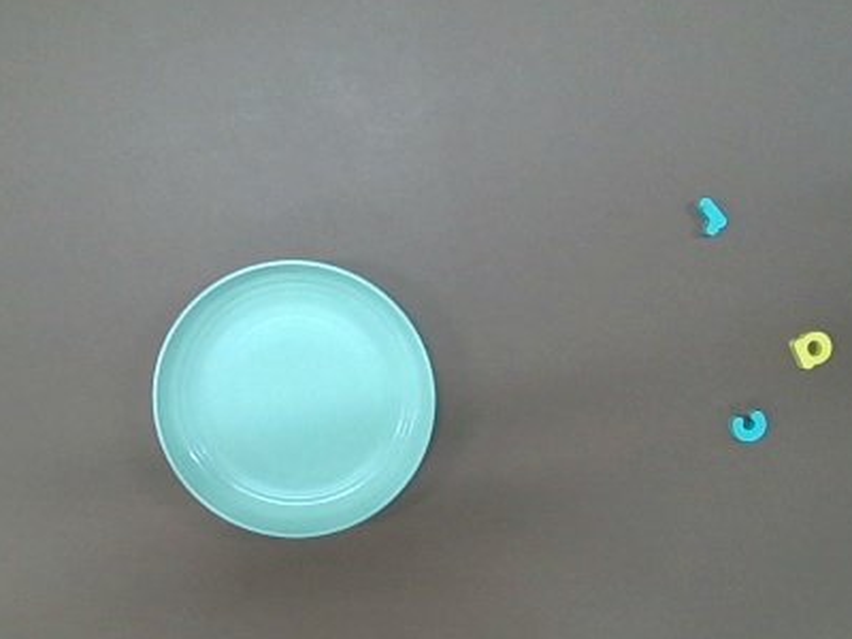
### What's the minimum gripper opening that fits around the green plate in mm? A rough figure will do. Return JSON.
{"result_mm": 199}

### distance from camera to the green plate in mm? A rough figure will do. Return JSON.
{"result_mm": 598}

